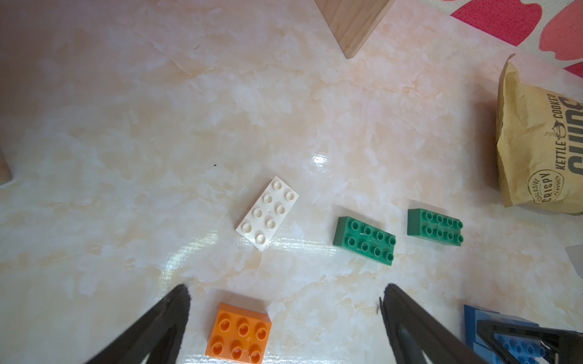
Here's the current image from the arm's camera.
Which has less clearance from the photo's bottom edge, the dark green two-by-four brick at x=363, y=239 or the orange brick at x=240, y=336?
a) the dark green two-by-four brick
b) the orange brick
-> b
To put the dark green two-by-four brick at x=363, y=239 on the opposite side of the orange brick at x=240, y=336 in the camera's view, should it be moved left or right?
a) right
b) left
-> b
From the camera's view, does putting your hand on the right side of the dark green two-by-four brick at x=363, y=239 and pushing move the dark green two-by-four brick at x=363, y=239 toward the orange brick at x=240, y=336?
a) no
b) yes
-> b
